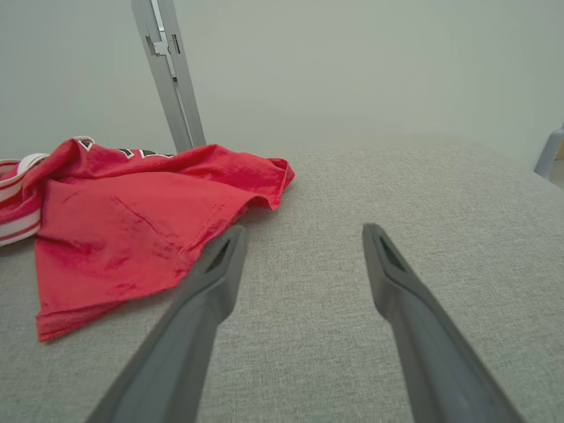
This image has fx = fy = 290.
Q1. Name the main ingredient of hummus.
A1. Chickpeas

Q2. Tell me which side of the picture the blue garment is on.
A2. The garment is red, and it's on the left.

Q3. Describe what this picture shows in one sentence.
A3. A crumpled red garment with white striped trim lies on a grey fabric-like surface in front of a pale wall, with two dark gripper fingers in the foreground.

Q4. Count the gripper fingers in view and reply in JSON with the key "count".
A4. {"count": 2}

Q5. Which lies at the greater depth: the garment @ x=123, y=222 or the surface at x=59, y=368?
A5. the garment @ x=123, y=222

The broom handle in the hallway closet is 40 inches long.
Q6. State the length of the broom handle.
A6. 40 inches

